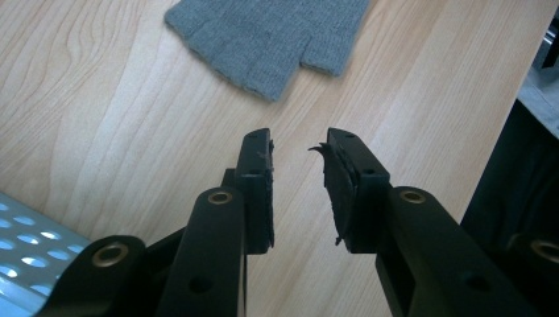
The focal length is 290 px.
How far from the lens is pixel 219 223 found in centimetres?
6.6

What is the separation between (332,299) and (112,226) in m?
0.143

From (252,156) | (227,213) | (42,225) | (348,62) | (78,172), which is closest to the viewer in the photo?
(227,213)

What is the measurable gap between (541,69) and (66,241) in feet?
1.128

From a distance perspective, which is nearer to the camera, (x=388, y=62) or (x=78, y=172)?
(x=78, y=172)

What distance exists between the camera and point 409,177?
0.197 m

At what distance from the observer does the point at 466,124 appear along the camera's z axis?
207mm

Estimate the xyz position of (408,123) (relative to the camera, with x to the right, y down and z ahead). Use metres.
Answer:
(0.090, -0.025, 0.201)

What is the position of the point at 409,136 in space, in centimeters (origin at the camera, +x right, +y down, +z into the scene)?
(9.1, -1.5, 20.0)

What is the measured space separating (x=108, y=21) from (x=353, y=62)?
6.51 inches

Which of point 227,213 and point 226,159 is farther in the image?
point 226,159

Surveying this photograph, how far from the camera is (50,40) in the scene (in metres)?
0.178

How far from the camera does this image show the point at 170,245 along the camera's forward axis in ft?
0.233

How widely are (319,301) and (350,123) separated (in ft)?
0.386

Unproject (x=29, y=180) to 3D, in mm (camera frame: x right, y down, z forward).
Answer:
(-148, 13, 168)

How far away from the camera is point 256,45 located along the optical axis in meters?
0.187

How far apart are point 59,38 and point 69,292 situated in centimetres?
19.2

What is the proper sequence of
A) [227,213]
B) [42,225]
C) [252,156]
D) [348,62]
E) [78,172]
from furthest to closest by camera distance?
[348,62] > [78,172] > [42,225] > [252,156] > [227,213]

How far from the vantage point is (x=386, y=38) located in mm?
206

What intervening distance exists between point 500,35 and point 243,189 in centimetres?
24.9

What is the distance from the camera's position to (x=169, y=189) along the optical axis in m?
0.177

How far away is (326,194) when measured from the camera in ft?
0.617
